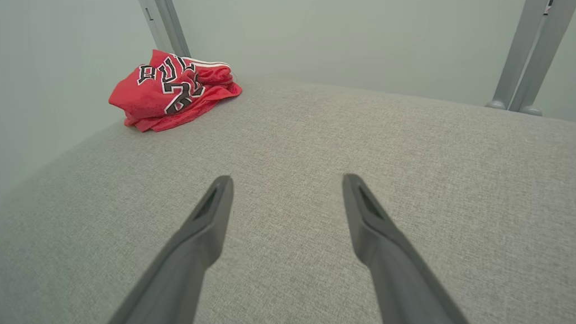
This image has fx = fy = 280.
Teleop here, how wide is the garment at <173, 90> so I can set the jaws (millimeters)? 167 millimeters
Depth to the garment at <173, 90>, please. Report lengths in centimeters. 40.2 centimeters
